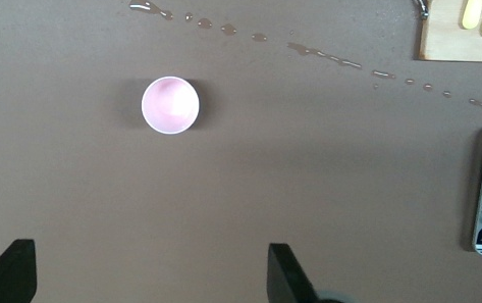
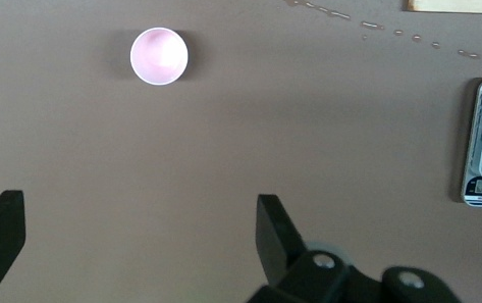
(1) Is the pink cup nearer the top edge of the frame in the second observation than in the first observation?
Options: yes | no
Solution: yes
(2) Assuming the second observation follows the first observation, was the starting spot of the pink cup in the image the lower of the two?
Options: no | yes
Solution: yes
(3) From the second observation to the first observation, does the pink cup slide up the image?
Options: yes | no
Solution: no
